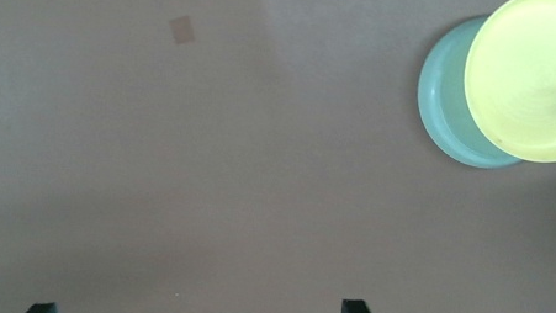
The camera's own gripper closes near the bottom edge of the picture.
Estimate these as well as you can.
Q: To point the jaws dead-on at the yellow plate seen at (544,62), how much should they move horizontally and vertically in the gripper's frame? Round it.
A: Right: 0.31 meters / up: 0.10 meters
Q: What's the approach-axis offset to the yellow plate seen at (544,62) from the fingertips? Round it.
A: Around 0.31 meters
